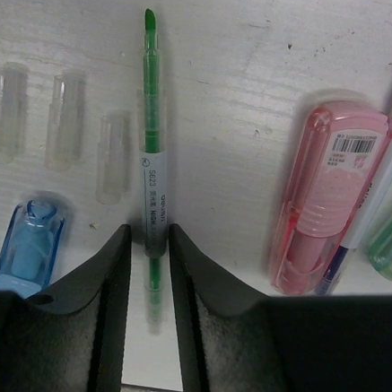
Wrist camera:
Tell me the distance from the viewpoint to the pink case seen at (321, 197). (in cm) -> Looks like 12.7 cm.
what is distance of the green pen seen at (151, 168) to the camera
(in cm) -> Estimated at 13.0 cm.
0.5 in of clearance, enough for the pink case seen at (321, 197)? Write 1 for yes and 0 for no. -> 0
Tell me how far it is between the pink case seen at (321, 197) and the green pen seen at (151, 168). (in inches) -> Close to 2.5 in.
